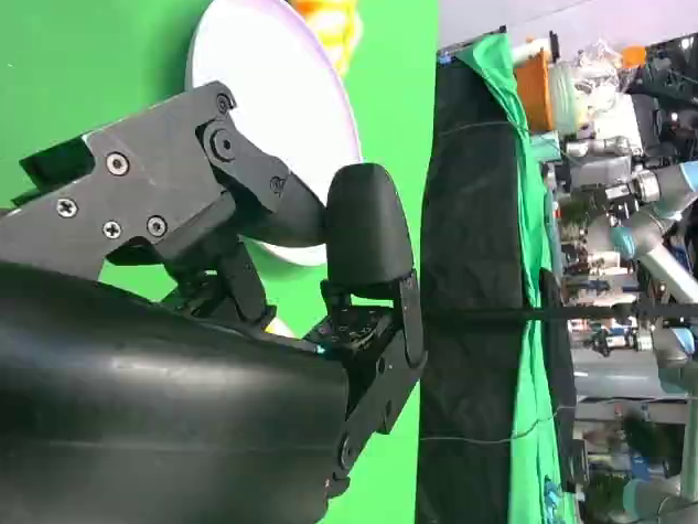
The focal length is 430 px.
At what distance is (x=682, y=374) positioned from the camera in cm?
115.4

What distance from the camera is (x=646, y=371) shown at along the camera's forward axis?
1.269 metres

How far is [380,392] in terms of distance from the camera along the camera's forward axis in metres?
0.113

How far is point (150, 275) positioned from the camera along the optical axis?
0.757 ft

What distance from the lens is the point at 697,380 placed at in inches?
42.57

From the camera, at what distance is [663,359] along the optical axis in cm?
121.8
